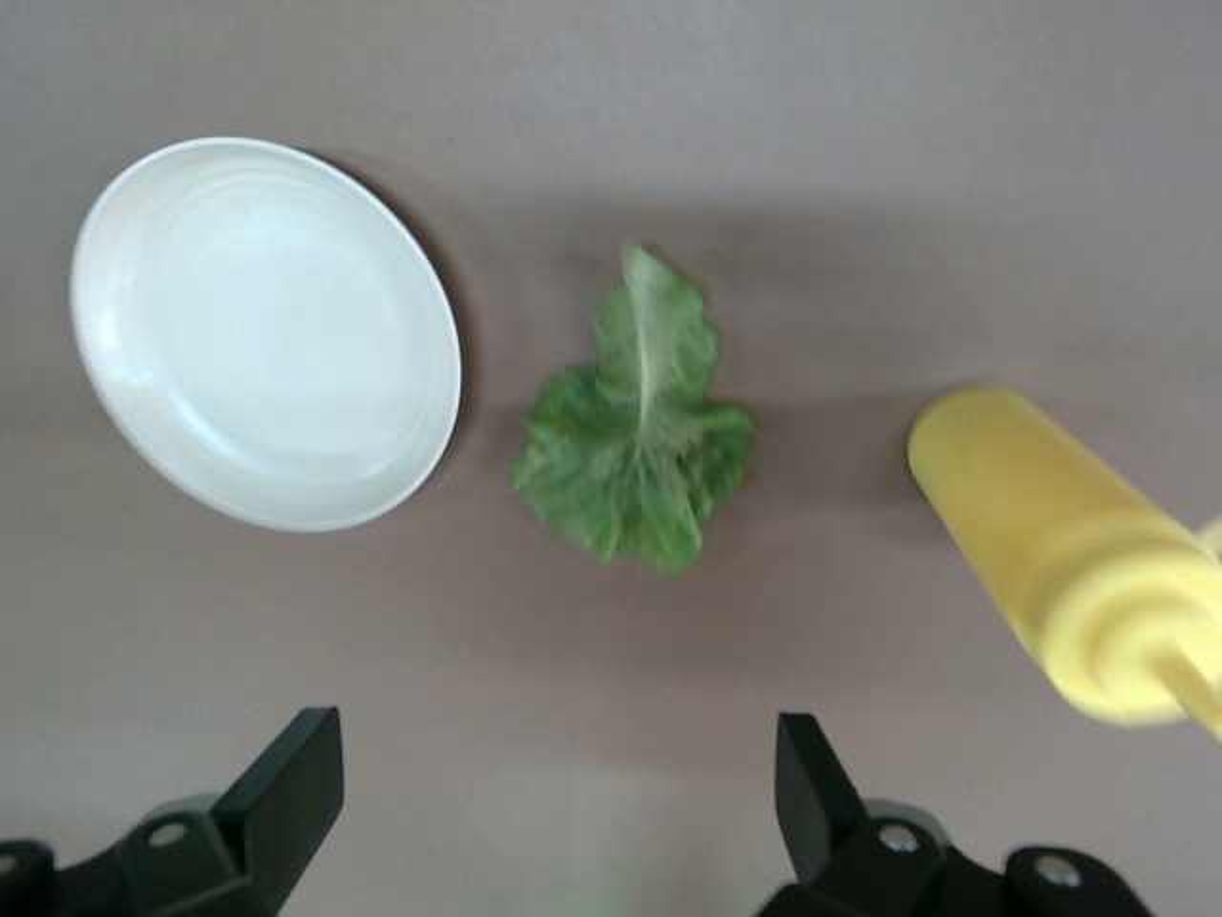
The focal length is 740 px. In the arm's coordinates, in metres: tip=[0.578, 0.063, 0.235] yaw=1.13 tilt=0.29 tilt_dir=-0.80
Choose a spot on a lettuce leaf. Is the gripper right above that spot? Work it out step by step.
Lettuce leaf: pixel (636, 423)
Going straight down, the gripper lands at: (634, 411)
Offset right in the picture ≈ 0.001 m
Offset up in the picture ≈ -0.006 m
Picture right, in the arm's axes = (cos(yaw), sin(yaw)) = (cos(1.13), sin(1.13)) = (0.427, 0.904)
Picture up, in the arm's axes = (-sin(yaw), cos(yaw)) = (-0.904, 0.427)
Move = offset right · picture right + offset up · picture up = 0.001 · (0.427, 0.904) + (-0.006) · (-0.904, 0.427) = (0.006, -0.002) m
Target = tip + move = (0.578, 0.063) + (0.006, -0.002) = (0.584, 0.061) m
Length of the move = √(0.006² + (-0.002)²) = 0.006 m
Lined up (within 0.02 m)? 0.006 < 0.02, so yes
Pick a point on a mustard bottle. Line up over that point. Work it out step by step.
Mustard bottle: pixel (1060, 554)
Going straight down, the gripper lands at: (634, 411)
Offset right in the picture ≈ 0.148 m
Offset up in the picture ≈ -0.003 m
Picture right, in the arm's axes = (cos(yaw), sin(yaw)) = (cos(1.13), sin(1.13)) = (0.427, 0.904)
Picture up, in the arm's axes = (-sin(yaw), cos(yaw)) = (-0.904, 0.427)
Move = offset right · picture right + offset up · picture up = 0.148 · (0.427, 0.904) + (-0.003) · (-0.904, 0.427) = (0.066, 0.133) m
Target = tip + move = (0.578, 0.063) + (0.066, 0.133) = (0.644, 0.196) m
Length of the move = √(0.066² + 0.133²) = 0.148 m
Already lined up (within 0.02 m)? 0.148 ≥ 0.02, so no
